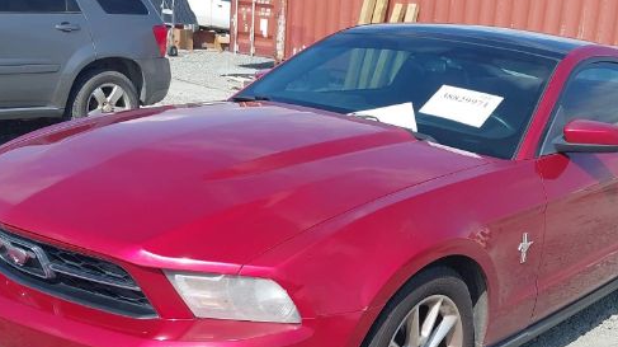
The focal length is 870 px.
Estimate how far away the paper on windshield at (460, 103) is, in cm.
382.8
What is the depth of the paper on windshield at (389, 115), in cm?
388.3
